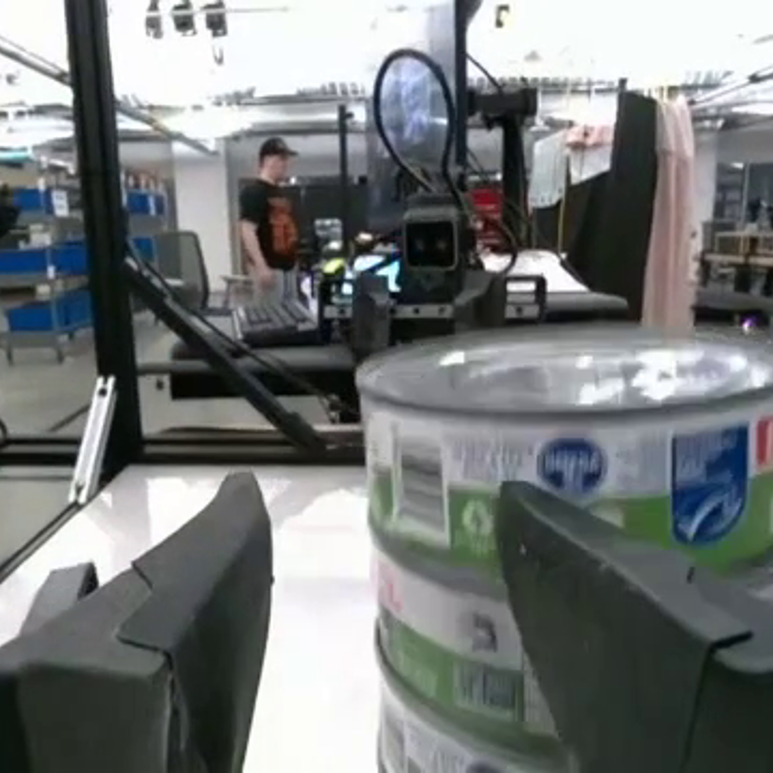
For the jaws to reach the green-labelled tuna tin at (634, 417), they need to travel 39 mm to the right, 12 mm up and 7 mm forward.
